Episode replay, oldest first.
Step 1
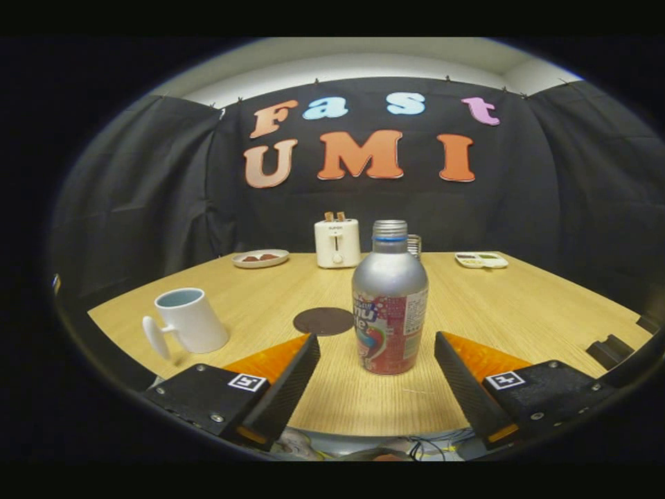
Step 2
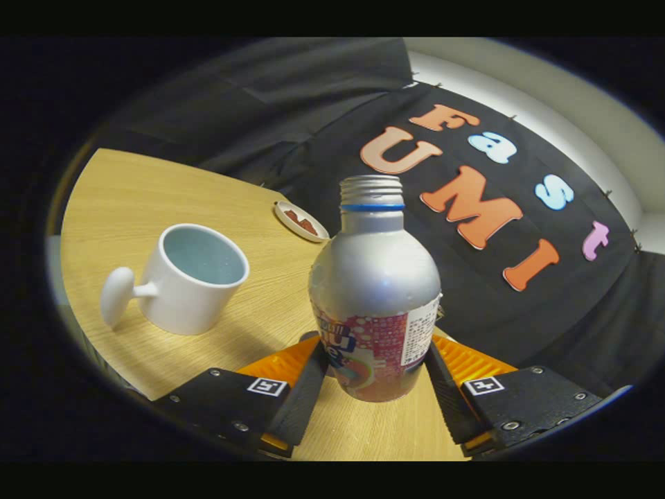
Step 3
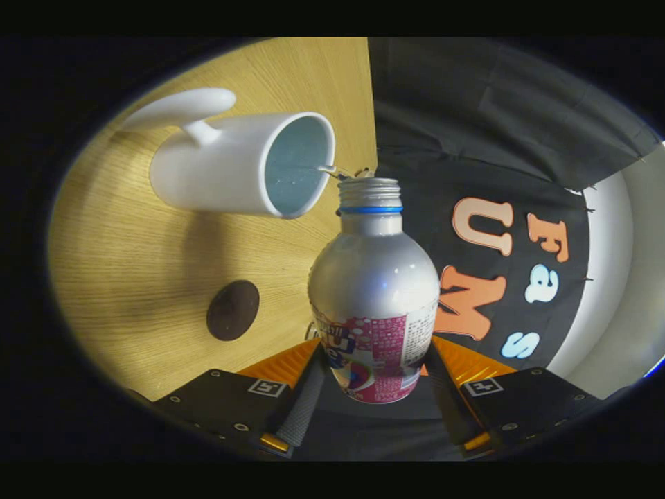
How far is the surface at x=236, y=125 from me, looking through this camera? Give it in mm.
~79 millimeters
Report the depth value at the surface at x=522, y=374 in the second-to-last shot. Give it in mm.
~54 millimeters
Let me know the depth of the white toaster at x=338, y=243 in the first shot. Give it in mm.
~746 millimeters
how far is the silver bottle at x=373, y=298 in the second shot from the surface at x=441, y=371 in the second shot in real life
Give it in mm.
~60 millimeters
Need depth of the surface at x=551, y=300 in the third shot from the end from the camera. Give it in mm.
~276 millimeters
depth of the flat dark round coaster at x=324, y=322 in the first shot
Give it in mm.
~348 millimeters
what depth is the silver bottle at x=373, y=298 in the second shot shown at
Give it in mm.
~85 millimeters
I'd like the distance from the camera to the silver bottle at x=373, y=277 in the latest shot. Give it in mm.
~87 millimeters
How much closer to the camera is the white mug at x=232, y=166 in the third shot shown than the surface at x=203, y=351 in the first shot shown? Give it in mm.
150 millimeters
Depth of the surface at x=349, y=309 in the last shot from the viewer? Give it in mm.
~89 millimeters
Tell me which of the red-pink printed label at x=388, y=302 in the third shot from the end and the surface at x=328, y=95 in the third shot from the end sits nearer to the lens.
the red-pink printed label at x=388, y=302 in the third shot from the end
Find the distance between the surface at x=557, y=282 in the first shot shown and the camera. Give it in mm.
~355 millimeters
